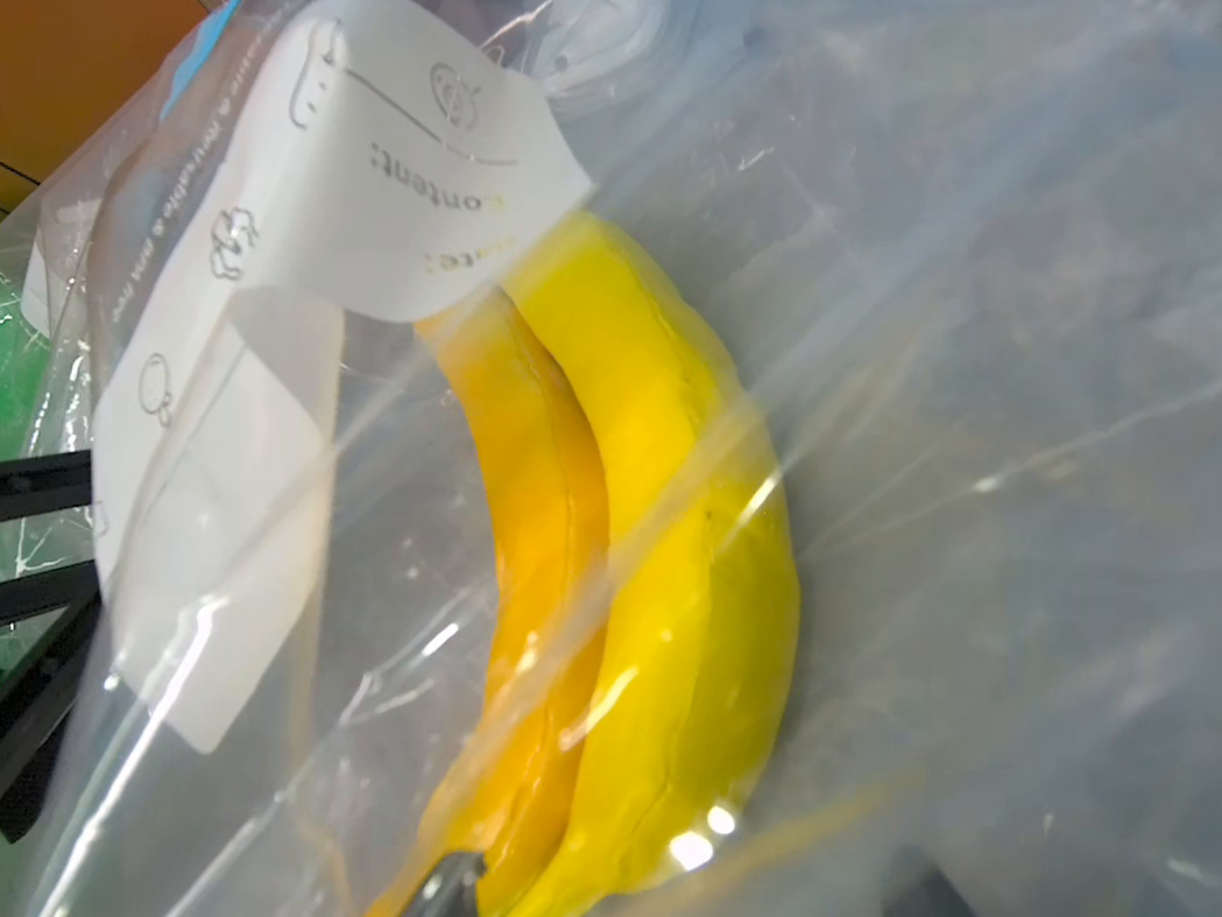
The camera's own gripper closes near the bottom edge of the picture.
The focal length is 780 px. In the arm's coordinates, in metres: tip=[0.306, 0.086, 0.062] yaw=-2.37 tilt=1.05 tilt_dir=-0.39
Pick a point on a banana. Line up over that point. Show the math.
Banana: at (641, 785)
Where the gripper would land: (868, 886)
Gap right in the picture: about -0.023 m
Gap up in the picture: about 0.014 m
Picture right, in the arm's axes = (cos(yaw), sin(yaw)) = (cos(-2.37), sin(-2.37)) = (-0.717, -0.697)
Picture up, in the arm's axes = (-sin(yaw), cos(yaw)) = (0.697, -0.717)
Move = gap right * picture right + gap up * picture up = -0.023 * (-0.717, -0.697) + 0.014 * (0.697, -0.717) = (0.026, 0.006) m
Goal = tip + move = (0.306, 0.086) + (0.026, 0.006) = (0.332, 0.092) m
Distance to move = sqrt(0.026^2 + 0.006^2) = 0.027 m
Lined up before the move (within 0.02 m)? 0.027 >= 0.02, so no
